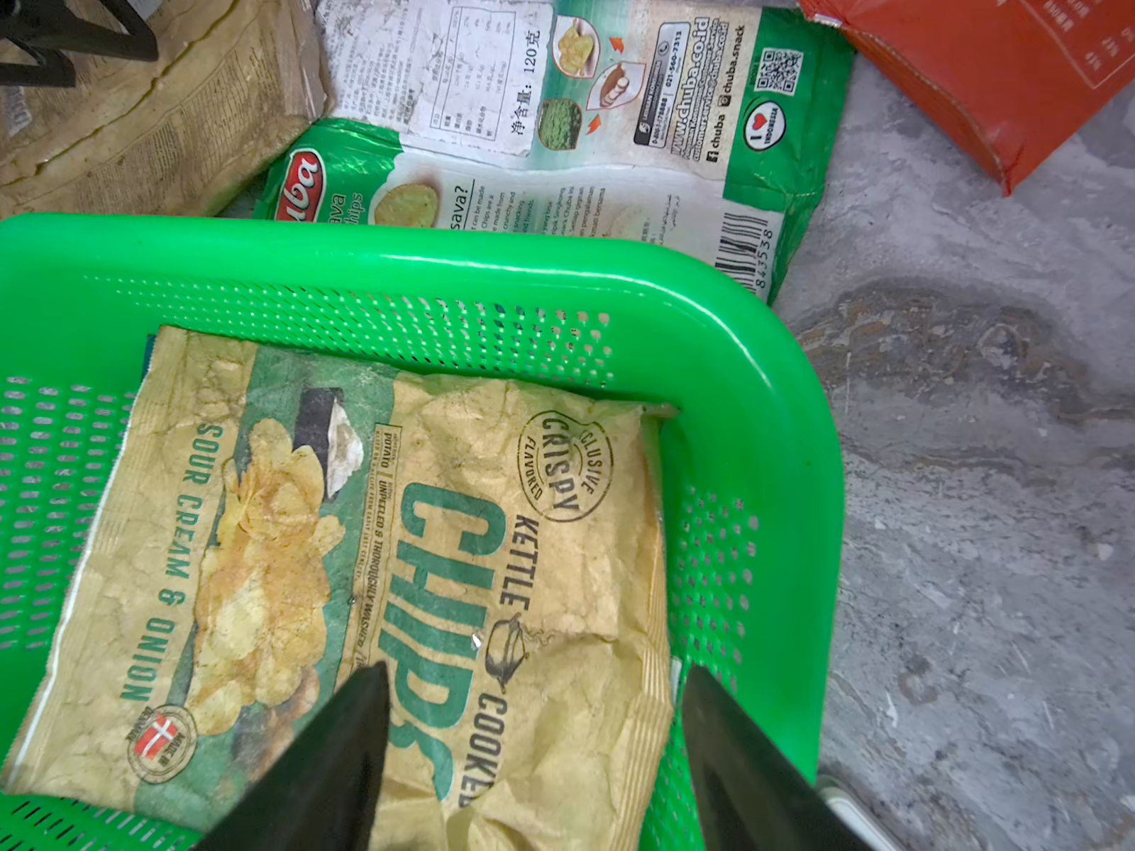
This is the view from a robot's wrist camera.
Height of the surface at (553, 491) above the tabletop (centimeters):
4.6
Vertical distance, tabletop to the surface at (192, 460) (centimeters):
4.6
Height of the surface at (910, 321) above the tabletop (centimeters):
0.0
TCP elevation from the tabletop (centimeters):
13.9
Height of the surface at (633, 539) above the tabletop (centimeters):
4.6
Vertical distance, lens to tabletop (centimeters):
23.5
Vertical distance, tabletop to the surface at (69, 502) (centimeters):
4.7
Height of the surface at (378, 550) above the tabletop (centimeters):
4.2
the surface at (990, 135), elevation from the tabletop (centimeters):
1.6
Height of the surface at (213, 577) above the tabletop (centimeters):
4.6
